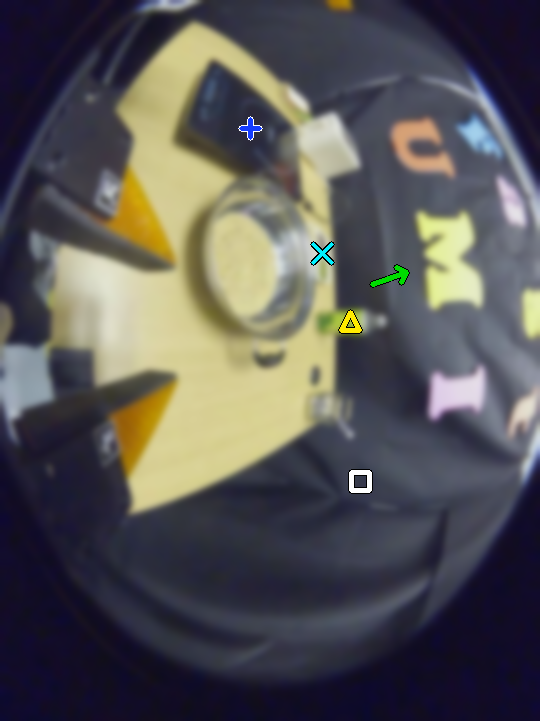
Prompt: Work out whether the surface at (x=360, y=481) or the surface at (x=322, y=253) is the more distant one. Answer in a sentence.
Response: Between the surface at (x=360, y=481) and the surface at (x=322, y=253), the one lying at greater depth is the surface at (x=360, y=481).

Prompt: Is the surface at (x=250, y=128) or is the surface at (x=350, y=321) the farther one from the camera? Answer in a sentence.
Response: Of the surface at (x=250, y=128) and the surface at (x=350, y=321), the more remote from the camera is the surface at (x=350, y=321).

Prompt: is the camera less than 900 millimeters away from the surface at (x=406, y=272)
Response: Yes.

